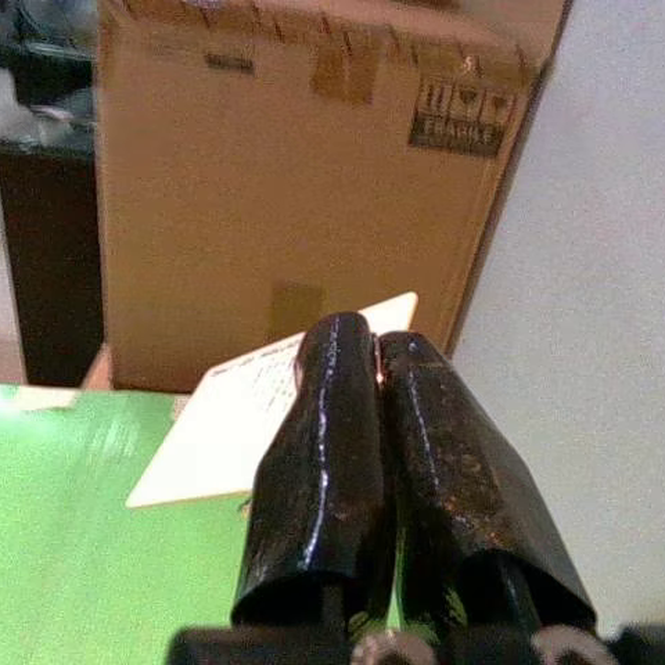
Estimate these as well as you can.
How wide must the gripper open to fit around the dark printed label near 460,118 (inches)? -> 1.9 inches.
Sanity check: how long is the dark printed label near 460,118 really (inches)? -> 2.9 inches.
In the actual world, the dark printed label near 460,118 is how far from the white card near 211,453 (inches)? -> 14.4 inches.
